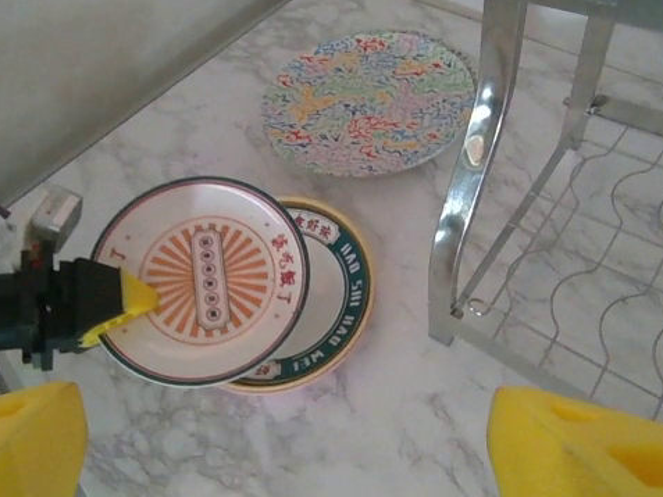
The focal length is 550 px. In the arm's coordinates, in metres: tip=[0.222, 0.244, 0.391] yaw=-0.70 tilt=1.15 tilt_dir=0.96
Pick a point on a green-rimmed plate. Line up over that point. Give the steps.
Green-rimmed plate: at (335, 293)
Where the gripper would land: below the image
Gap right in the image ~ -0.027 m
Gap up in the image ~ 0.235 m
Image right, in the arm's axes = (cos(yaw), sin(yaw)) = (cos(-0.70), sin(-0.70)) = (0.765, -0.644)
Image up, in the arm's axes = (-sin(yaw), cos(yaw)) = (0.644, 0.765)
Move = gap right * image right + gap up * image up = -0.027 * (0.765, -0.644) + 0.235 * (0.644, 0.765) = (0.131, 0.197) m
Target = tip + move = (0.222, 0.244) + (0.131, 0.197) = (0.353, 0.441) m
Length of the move = sqrt(0.131**2 + 0.197**2) = 0.237 m
Lined up already (within 0.02 m)? 0.237 >= 0.02, so no
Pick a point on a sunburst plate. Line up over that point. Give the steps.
Sunburst plate: at (203, 278)
Where the gripper would land: below the image
Gap right in the image ~ -0.125 m
Gap up in the image ~ 0.212 m
Image right, in the arm's axes = (cos(yaw), sin(yaw)) = (cos(-0.70), sin(-0.70)) = (0.765, -0.644)
Image up, in the arm's axes = (-sin(yaw), cos(yaw)) = (0.644, 0.765)
Move = gap right * image right + gap up * image up = -0.125 * (0.765, -0.644) + 0.212 * (0.644, 0.765) = (0.041, 0.243) m
Target = tip + move = (0.222, 0.244) + (0.041, 0.243) = (0.263, 0.487) m
Length of the move = sqrt(0.041**2 + 0.243**2) = 0.246 m
Lined up already (within 0.02 m)? 0.246 >= 0.02, so no
